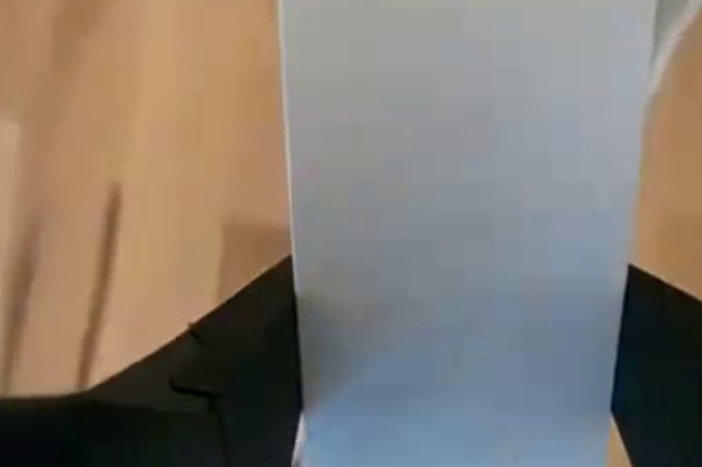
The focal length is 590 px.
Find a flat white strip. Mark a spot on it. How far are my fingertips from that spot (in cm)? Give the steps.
Where the fingertips would meet: at (461, 289), depth: about 10.9 cm
Flat white strip: at (460, 134), depth: about 8.6 cm
Forward = object depth - fingertip depth = 8.6 - 10.9 = -2.3 cm
Right of the fingertips: about -0.2 cm
Down from the fingertips: about -2.6 cm
Distance = sqrt(forward^2 + right^2 + down^2) = sqrt((-2.3)^2 + (-0.2)^2 + (-2.6)^2) = 3.5 cm
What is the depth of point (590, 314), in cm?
9.0
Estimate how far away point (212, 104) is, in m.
0.236
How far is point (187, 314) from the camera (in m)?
0.238
